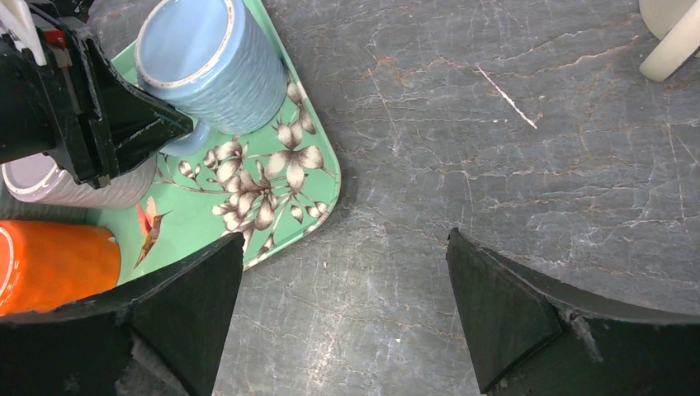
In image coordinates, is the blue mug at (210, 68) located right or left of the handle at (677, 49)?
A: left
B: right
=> A
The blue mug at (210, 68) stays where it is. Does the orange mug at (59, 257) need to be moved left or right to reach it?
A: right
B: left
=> A
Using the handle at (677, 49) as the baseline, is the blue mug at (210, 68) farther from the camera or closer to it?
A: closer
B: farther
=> B
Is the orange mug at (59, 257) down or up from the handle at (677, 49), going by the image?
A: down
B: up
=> A
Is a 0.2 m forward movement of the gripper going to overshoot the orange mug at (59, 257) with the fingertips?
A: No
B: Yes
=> B
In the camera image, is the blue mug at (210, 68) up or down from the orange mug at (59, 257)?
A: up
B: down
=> A
